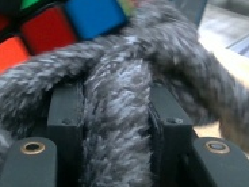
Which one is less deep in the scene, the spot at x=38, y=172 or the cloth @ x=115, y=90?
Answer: Measured from the camera, the closer of the spot at x=38, y=172 and the cloth @ x=115, y=90 is the spot at x=38, y=172.
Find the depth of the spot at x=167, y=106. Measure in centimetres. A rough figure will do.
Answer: Seen from the camera, the spot at x=167, y=106 lies at a depth of 9 centimeters.
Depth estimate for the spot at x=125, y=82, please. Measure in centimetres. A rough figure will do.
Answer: In camera coordinates, the spot at x=125, y=82 has a depth of 8 centimeters.
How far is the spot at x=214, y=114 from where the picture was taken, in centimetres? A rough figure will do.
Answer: The range from the camera to the spot at x=214, y=114 is 13 centimeters.
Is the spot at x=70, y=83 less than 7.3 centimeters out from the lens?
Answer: No
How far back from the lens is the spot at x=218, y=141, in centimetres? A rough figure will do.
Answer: Looking through the camera, the spot at x=218, y=141 is about 8 centimeters away.
